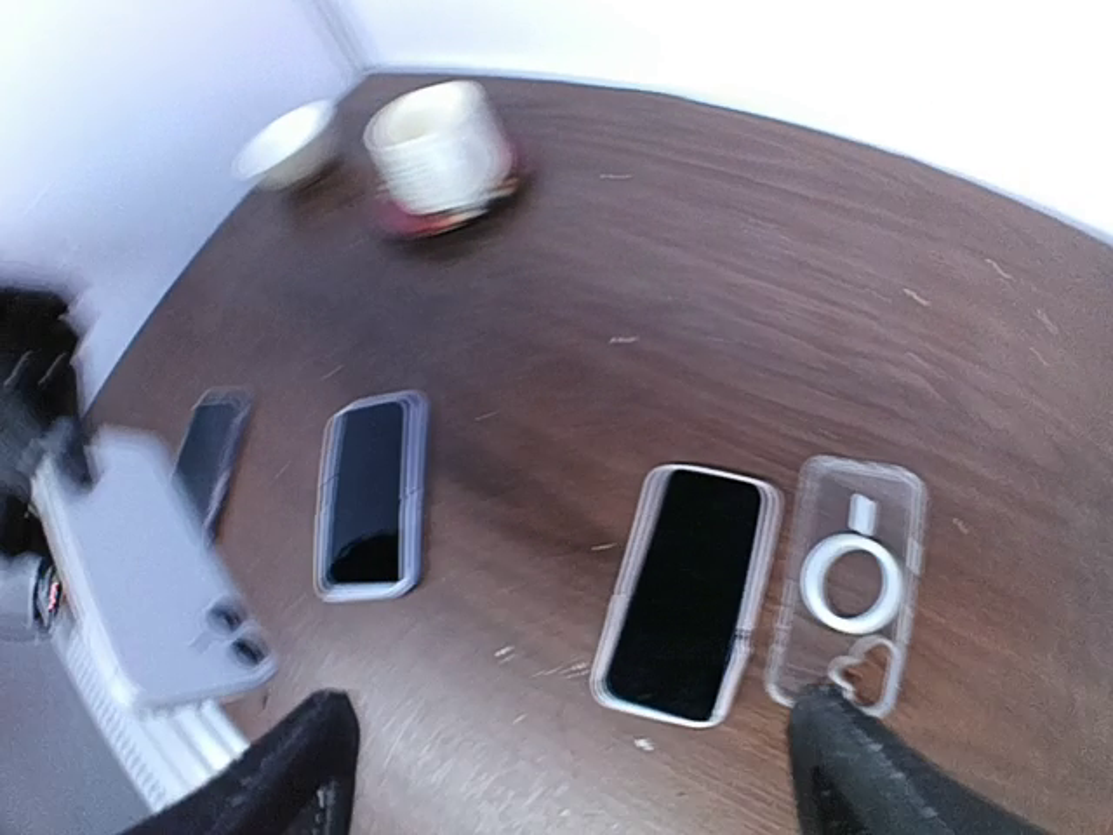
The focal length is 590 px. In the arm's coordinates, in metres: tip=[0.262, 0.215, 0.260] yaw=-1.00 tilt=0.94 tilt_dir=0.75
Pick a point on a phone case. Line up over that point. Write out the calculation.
Phone case: at (647, 512)
Where the gripper would land: (679, 711)
Gap right in the image ≈ -0.011 m
Gap up in the image ≈ 0.121 m
Image right, in the arm's axes = (cos(yaw), sin(yaw)) = (cos(-1.00), sin(-1.00)) = (0.540, -0.841)
Image up, in the arm's axes = (-sin(yaw), cos(yaw)) = (0.841, 0.540)
Move = gap right × image right + gap up × image up = -0.011 × (0.540, -0.841) + 0.121 × (0.841, 0.540) = (0.096, 0.075) m
Goal = tip + move = (0.262, 0.215) + (0.096, 0.075) = (0.358, 0.290) m
Length of the move = √(0.096² + 0.075²) = 0.122 m
Already lined up (within 0.02 m)? 0.122 ≥ 0.02, so no
